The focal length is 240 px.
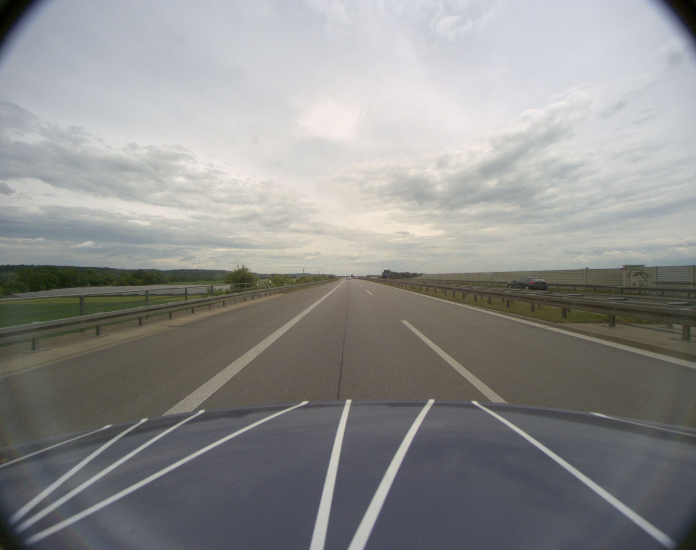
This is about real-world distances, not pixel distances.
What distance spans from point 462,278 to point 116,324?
53631mm

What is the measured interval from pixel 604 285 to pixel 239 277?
32.7 meters

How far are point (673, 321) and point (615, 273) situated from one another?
24895 millimetres

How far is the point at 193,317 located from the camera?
10.5m

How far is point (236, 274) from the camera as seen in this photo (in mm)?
24102

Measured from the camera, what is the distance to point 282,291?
26216 mm

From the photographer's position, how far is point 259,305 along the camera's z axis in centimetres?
1536

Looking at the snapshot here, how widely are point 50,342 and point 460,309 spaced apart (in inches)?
506

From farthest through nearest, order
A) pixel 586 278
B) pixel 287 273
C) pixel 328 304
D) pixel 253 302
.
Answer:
pixel 287 273 > pixel 586 278 > pixel 253 302 > pixel 328 304

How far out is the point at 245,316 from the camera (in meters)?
10.9

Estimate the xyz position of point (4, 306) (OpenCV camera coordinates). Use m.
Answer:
(-7.74, 0.64, 5.48)

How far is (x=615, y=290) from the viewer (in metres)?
21.4

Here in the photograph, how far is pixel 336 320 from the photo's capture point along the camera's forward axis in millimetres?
9224

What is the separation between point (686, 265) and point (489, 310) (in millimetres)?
18298

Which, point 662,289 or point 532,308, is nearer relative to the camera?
point 532,308

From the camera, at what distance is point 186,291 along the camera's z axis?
453 inches

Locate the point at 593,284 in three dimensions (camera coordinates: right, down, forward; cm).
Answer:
(2214, 62, 2219)

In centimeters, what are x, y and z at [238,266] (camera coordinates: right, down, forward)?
(-1097, -113, 2419)

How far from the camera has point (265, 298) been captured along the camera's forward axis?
1942cm

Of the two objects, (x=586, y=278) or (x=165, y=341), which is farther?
(x=586, y=278)

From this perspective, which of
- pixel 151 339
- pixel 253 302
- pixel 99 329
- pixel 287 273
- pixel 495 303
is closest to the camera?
pixel 99 329

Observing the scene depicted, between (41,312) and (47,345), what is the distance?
873mm

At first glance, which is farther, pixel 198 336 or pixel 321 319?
pixel 321 319
